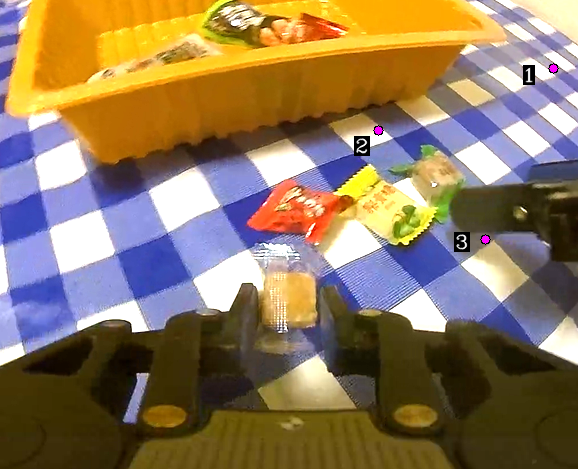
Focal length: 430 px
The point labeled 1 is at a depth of 0.327 metres.
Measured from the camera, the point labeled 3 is 0.201 metres away.
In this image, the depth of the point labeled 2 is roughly 0.245 metres.
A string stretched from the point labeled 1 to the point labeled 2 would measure 0.233 metres.
